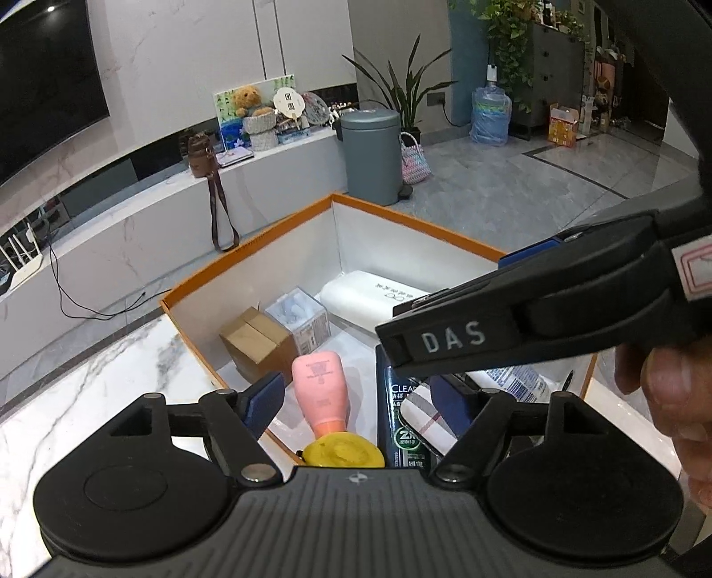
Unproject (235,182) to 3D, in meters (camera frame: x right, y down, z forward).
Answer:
(-0.468, -0.445, 1.158)

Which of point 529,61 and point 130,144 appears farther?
point 529,61

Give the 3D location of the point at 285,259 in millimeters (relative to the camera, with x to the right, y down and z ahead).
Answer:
(-73, -38, 327)

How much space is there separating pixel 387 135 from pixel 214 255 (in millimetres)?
819

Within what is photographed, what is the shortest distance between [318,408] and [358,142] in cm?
116.5

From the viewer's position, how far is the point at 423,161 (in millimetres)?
1472

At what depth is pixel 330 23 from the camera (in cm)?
116.9

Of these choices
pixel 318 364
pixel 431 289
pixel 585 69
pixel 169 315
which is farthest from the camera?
pixel 585 69

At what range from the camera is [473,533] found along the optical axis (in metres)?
0.044

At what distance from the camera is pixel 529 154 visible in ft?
5.898

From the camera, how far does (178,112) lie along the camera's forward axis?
1063 millimetres

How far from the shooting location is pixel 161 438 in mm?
64

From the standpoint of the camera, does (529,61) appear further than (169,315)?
Yes

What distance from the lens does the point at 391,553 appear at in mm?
42

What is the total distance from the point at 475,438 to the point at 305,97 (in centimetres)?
159.1

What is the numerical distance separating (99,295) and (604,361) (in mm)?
1713

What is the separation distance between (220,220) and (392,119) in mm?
770

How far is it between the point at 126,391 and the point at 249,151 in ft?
3.807

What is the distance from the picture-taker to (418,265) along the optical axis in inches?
12.33

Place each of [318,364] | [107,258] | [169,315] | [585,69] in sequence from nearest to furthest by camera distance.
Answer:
[169,315] < [318,364] < [107,258] < [585,69]

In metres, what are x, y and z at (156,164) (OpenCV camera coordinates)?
(-0.862, -0.574, 1.156)

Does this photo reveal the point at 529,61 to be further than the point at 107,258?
Yes

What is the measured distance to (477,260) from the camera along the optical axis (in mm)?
263
